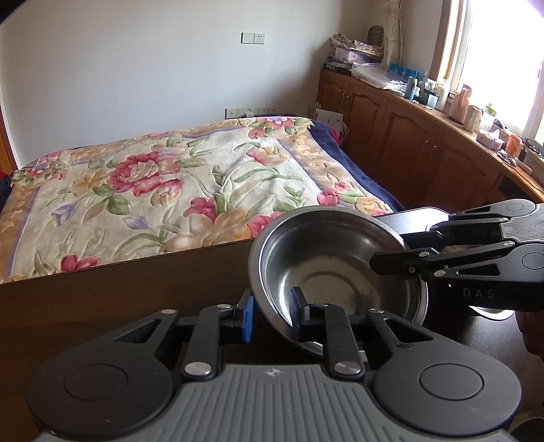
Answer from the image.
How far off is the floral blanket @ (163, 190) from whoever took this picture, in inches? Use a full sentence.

Along the camera's viewing axis, the floral blanket @ (163, 190) is 26.7 inches out.

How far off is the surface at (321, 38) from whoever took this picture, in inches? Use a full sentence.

Along the camera's viewing axis, the surface at (321, 38) is 56.3 inches out.

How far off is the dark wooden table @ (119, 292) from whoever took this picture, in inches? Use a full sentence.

Along the camera's viewing axis, the dark wooden table @ (119, 292) is 6.7 inches out.

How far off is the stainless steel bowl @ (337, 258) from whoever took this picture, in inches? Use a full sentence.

Along the camera's viewing axis, the stainless steel bowl @ (337, 258) is 7.8 inches out.

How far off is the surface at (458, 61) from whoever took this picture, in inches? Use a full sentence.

Along the camera's viewing axis, the surface at (458, 61) is 39.8 inches out.

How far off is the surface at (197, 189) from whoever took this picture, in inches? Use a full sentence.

Along the camera's viewing axis, the surface at (197, 189) is 27.7 inches out.

